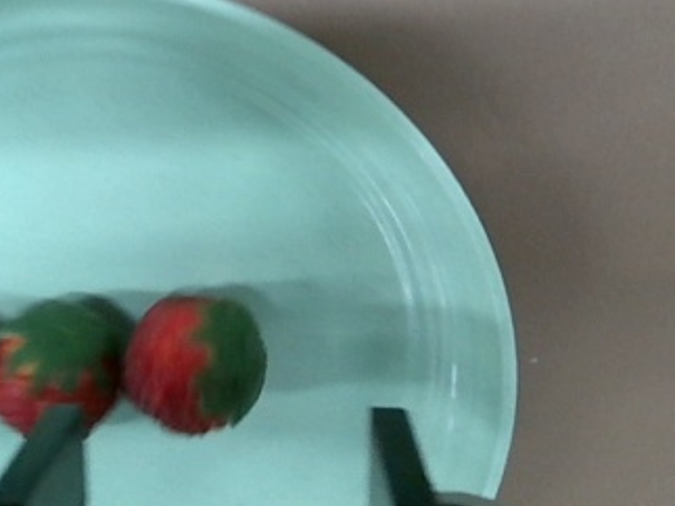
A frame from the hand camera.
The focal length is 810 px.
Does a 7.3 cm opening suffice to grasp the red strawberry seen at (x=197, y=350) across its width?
Yep.
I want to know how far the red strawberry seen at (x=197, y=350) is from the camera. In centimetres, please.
18.0
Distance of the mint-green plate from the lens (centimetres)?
19.1
